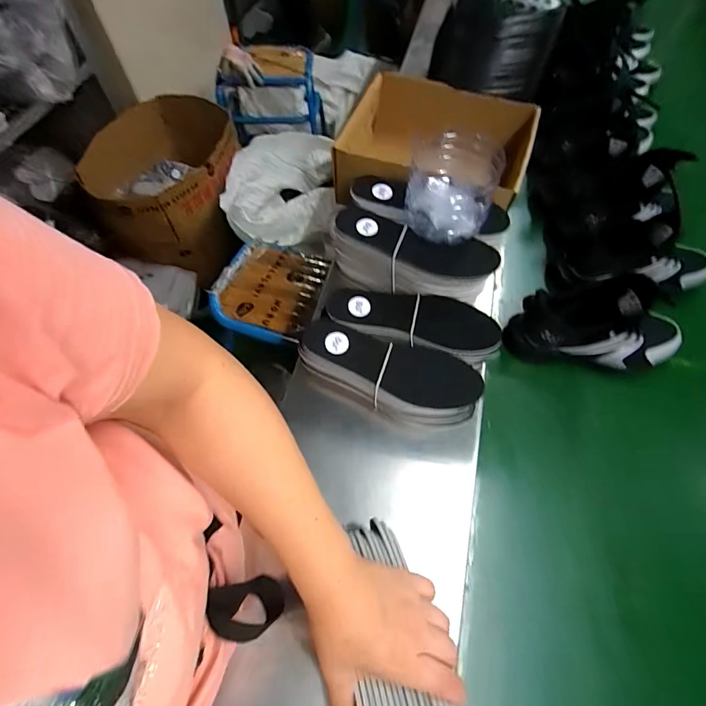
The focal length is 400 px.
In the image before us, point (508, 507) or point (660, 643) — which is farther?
point (508, 507)

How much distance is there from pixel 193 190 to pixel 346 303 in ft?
2.937

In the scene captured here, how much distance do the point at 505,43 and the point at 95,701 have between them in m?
0.834

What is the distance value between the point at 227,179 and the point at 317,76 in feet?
3.099

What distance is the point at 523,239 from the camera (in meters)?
0.752

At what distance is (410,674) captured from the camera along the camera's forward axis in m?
0.266

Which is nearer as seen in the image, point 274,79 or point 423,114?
point 423,114

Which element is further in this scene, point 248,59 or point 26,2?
point 248,59

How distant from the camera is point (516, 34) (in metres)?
0.602

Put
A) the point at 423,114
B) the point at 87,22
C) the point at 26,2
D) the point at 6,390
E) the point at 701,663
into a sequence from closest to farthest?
the point at 6,390, the point at 701,663, the point at 423,114, the point at 26,2, the point at 87,22

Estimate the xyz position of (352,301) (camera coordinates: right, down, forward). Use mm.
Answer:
(-1, -65, 502)

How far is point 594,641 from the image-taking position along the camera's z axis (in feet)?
1.354

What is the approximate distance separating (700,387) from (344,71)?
1841 mm

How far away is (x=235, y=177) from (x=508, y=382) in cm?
105.1

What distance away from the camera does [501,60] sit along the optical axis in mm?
627

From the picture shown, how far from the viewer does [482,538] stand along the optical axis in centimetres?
50.3

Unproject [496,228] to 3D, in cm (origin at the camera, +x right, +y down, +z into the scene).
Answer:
(18.0, -15.7, 49.8)

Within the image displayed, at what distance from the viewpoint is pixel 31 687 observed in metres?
0.128

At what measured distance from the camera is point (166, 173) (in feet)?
3.958

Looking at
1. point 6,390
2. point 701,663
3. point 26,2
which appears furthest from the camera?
point 26,2

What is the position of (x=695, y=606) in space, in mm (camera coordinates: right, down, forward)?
(361, 267, 417)

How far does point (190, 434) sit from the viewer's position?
0.826ft

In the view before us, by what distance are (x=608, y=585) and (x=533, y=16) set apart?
77.3cm
